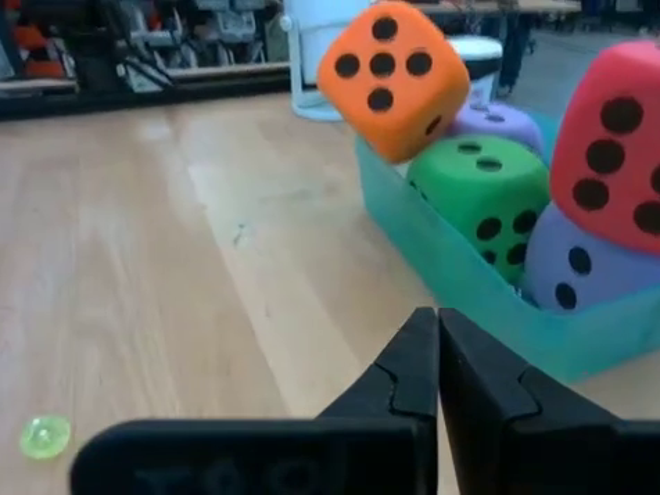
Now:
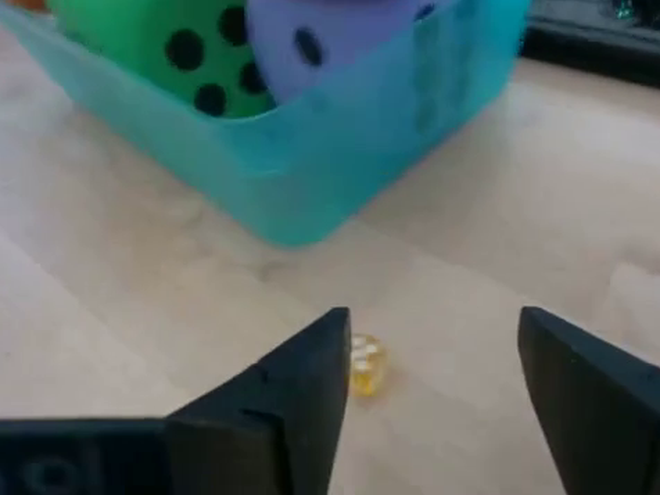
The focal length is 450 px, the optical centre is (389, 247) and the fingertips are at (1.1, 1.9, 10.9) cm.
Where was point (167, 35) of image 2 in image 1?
[484, 217]
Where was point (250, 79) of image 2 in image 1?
[514, 254]
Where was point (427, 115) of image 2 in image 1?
[648, 333]
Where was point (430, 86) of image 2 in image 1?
out of view
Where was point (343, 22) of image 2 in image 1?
[617, 260]
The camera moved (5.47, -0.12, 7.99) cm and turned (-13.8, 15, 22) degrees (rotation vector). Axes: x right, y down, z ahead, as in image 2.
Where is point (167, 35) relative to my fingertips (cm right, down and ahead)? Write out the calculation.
Same point in image 1: (484, 217)
Lens distortion: small
Corrected for the turn = (484, 217) rotated by (13.8, -15, -22) degrees = (329, 95)
Shift in x = 329 - 167 = 162 px
Pixels from centre = 329 - 389 = -60 px
Depth = (focal length · move right - pixels from centre · move ahead) / shift = (450 · 5.47 - (-60) · 7.99) / 162 = (2461.5 - (-479.4)) / 162 = 2940.9 / 162 = 18.2 cm
Right of the camera ≈ -9.2 cm
Down from the camera ≈ -8.6 cm
From the fingertips = (right, down, depth) - fingertips = (-9.2, -8.6, 18.2) - (1.1, 1.9, 10.9) = (-10.3, -10.5, 7.3) cm
Between the fingers? no
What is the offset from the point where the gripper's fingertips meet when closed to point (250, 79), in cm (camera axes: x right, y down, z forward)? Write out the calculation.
Same point in image 1: (514, 254)
Lens distortion: small
Corrected for the turn = (514, 254) rotated by (13.8, -15, -22) degrees = (370, 122)
Shift in x = 370 - 250 = 120 px
Pixels from centre = 370 - 389 = -19 px
Depth = (focal length · move right - pixels from centre · move ahead) / shift = (450 · 5.47 - (-19) · 7.99) / 120 = (2461.5 - (-151.81)) / 120 = 2613.31 / 120 = 21.8 cm
Right of the camera = (x - centre x) · depth / focal length = (250 - 389) · 21.8 / 450 = -6.7 cm
Down from the camera = (y - centre y) · depth / focal length = (79 - 247) · 21.8 / 450 = -8.1 cm
From the fingertips = (right, down, depth) - fingertips = (-6.7, -8.1, 21.8) - (1.1, 1.9, 10.9) = (-7.8, -10.0, 10.9) cm
Between the fingers? no
